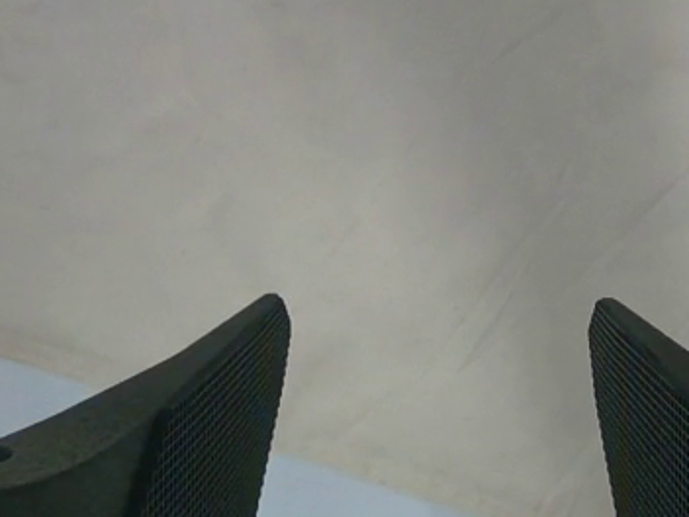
Input: How far left or right should I steer the arm to line up with the tan cloth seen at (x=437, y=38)?
Output: 0.2 centimetres left
Input: Tell me whether the jaws would still fall short of the tan cloth once pushed 20 centimetres along their axis.
Output: No
